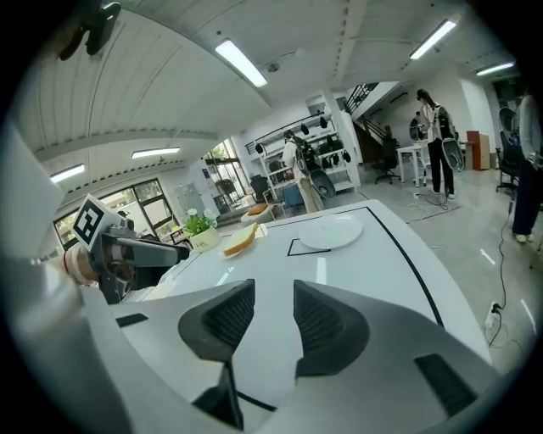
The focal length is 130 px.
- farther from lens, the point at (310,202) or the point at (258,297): the point at (310,202)
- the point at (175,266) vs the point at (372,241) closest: the point at (372,241)
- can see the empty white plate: yes
